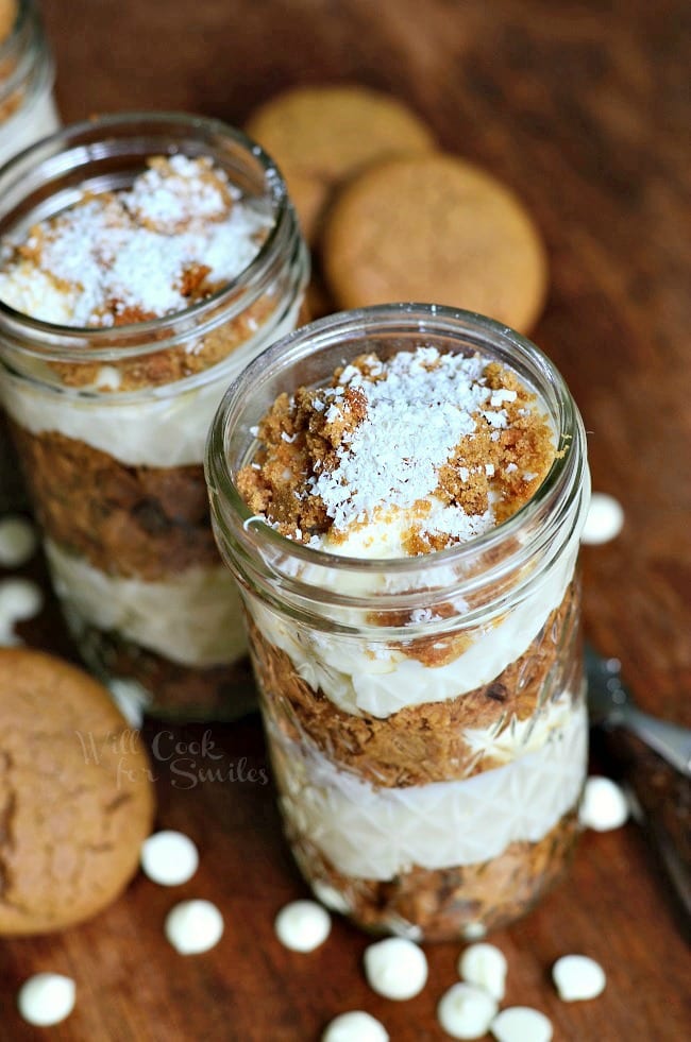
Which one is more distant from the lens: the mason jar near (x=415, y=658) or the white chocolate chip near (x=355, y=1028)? the white chocolate chip
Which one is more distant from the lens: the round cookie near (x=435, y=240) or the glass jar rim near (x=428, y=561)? the round cookie
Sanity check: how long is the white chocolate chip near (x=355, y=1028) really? 1.2 cm
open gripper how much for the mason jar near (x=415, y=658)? 6.1 cm
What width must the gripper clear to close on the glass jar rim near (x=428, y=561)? 6.8 cm
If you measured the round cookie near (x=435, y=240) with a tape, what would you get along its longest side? 5.9 cm
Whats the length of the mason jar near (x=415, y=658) 12.0 cm
